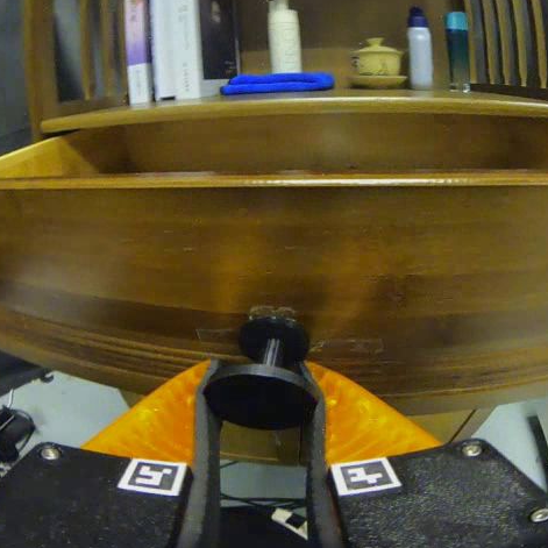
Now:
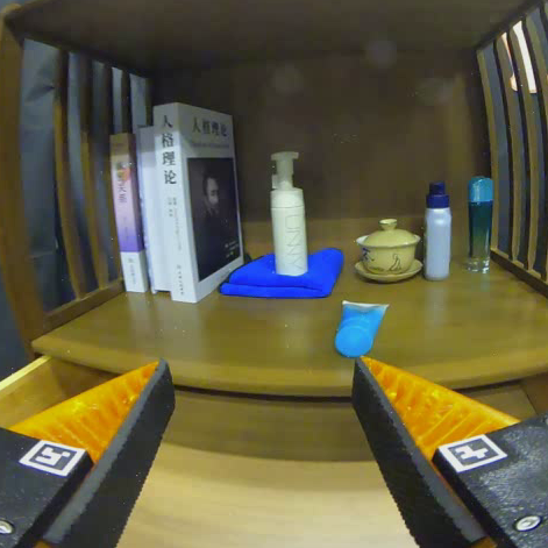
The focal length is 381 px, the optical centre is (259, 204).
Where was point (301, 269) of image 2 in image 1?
[297, 70]
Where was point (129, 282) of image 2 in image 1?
[135, 94]
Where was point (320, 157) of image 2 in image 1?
[313, 1]
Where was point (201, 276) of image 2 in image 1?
[205, 77]
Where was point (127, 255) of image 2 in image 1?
[134, 67]
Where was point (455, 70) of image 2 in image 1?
out of view
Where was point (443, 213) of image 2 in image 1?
[423, 31]
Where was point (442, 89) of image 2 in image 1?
out of view
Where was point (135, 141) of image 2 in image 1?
out of view
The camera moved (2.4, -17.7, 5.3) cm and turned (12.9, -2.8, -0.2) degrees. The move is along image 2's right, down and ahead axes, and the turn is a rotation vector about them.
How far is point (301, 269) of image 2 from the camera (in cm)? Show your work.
Match in image 1: (297, 70)
Lens distortion: too large to triangulate
Estimated depth ~ 48.2 cm
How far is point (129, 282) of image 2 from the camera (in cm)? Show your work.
Match in image 1: (135, 94)
Lens distortion: too large to triangulate
Estimated depth ~ 48.0 cm
